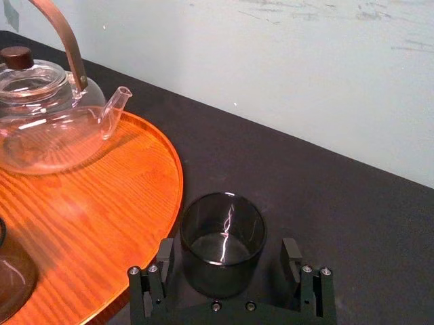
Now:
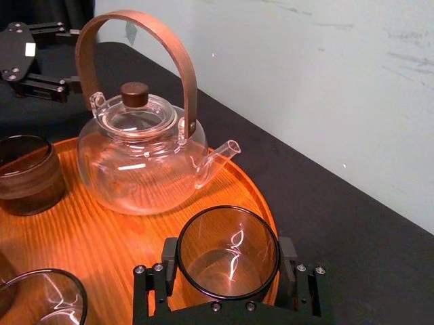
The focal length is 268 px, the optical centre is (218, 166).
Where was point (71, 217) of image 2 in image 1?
out of view
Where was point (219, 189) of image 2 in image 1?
[128, 140]
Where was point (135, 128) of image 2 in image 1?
[26, 88]
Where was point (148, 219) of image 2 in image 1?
[63, 174]
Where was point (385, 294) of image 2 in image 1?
[269, 184]
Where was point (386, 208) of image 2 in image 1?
[270, 129]
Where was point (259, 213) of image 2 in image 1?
[167, 153]
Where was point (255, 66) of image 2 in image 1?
[144, 31]
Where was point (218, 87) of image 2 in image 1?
[116, 58]
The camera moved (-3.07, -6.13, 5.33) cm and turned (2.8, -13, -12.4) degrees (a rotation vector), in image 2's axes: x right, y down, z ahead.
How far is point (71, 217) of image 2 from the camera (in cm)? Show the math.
Same point in image 1: out of view, so can't triangulate
Estimated depth ≈ 28.0 cm
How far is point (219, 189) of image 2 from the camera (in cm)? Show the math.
Same point in image 1: (128, 140)
Lens distortion: small
Without the rotation = (128, 140) rotated by (-2.8, 13, 12.4) degrees = (198, 143)
Disparity in y = 143 − 189 = -46 px
Pixels from centre = 143 − 166 = -23 px
Depth = (focal length × move down − pixels from centre × move ahead) ÷ disparity = (268 × (-6.13) − (-23) × 5.33) ÷ (-46) = (-1642.84 − (-122.59)) ÷ (-46) = -1520.25 ÷ (-46) = 33.0 cm
